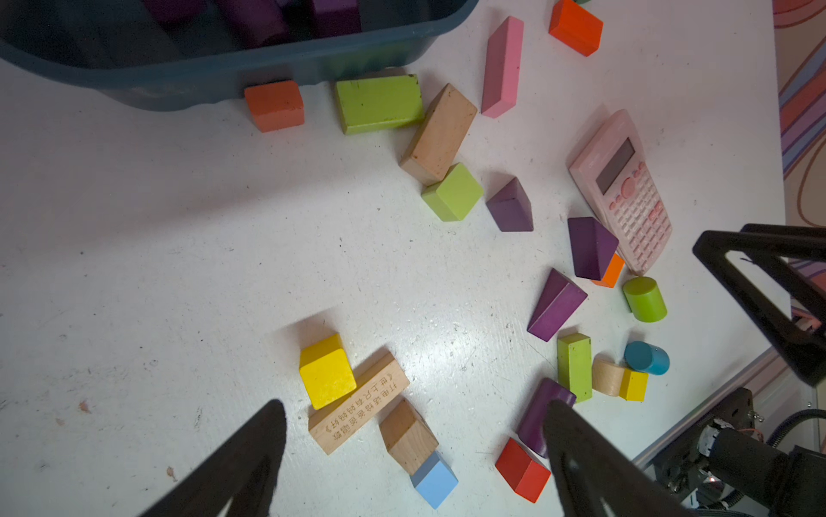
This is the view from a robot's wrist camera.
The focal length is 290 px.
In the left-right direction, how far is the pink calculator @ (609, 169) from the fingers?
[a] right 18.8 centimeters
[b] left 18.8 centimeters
[a] right 18.8 centimeters
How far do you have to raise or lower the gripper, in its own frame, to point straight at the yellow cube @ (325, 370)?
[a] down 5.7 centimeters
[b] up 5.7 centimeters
[a] down 5.7 centimeters
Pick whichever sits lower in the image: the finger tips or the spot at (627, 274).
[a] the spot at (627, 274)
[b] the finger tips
[b] the finger tips
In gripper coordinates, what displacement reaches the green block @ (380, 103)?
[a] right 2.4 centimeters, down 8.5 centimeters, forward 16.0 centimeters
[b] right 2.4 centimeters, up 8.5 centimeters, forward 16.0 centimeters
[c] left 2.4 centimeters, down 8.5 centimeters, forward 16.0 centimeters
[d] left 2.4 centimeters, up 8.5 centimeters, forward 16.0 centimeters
[d] left 2.4 centimeters, up 8.5 centimeters, forward 16.0 centimeters
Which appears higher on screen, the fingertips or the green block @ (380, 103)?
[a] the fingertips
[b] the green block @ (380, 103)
[b] the green block @ (380, 103)
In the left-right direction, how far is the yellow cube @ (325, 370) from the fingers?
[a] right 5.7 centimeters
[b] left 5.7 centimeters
[b] left 5.7 centimeters
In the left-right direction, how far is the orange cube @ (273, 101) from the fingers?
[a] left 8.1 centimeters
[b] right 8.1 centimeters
[a] left 8.1 centimeters
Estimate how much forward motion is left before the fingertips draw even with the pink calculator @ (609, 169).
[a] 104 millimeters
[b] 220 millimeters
[b] 220 millimeters
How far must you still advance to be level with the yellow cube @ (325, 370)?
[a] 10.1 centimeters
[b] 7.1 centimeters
[b] 7.1 centimeters
